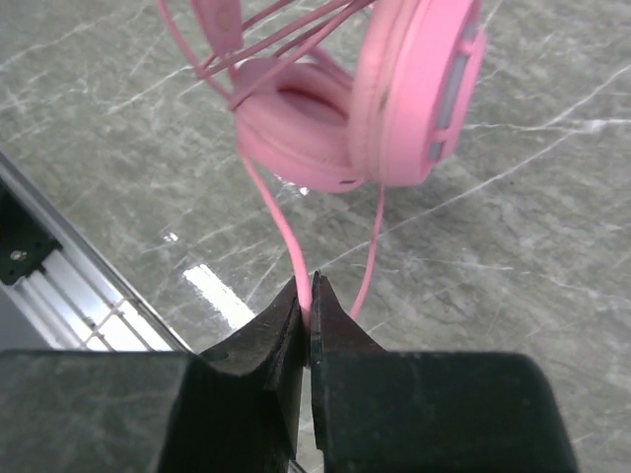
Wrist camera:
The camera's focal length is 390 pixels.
> depth from camera for the point at (359, 209)
(Unit: m)
0.393
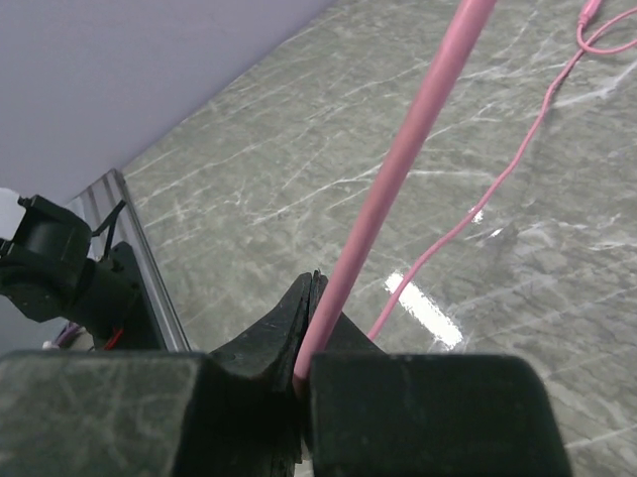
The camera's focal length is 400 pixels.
> depth from camera for the point at (509, 63)
(Unit: m)
0.418
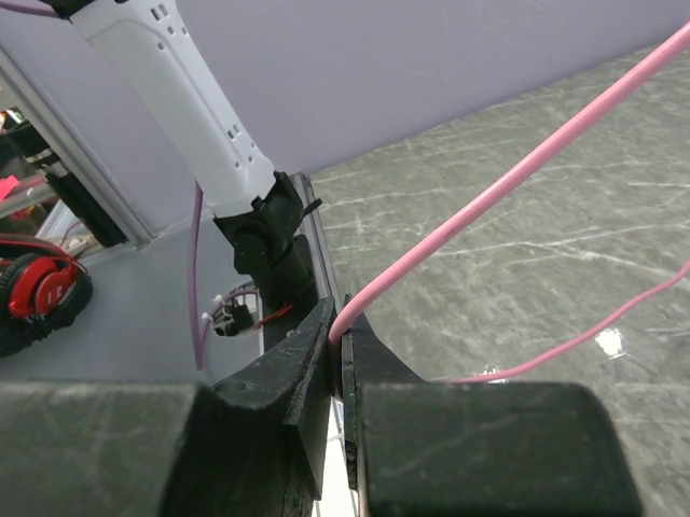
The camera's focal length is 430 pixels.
> depth from camera for the point at (524, 337)
(Unit: m)
0.389
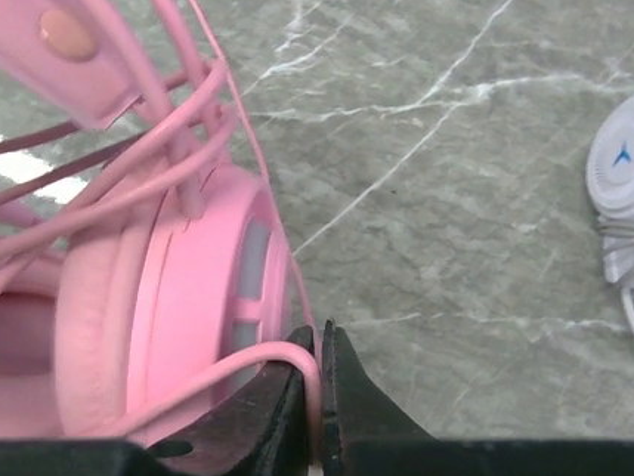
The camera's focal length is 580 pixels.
> depth from camera for the point at (246, 24)
(Unit: m)
0.412
